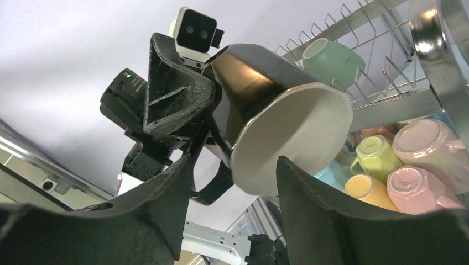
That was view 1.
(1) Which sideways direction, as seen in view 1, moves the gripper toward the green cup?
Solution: Right
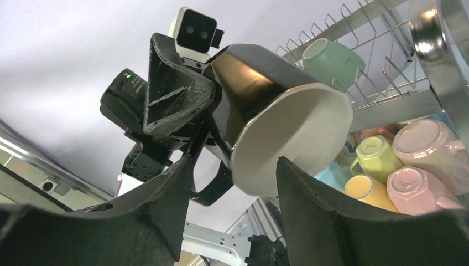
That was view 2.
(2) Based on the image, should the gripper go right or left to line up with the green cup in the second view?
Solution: Right
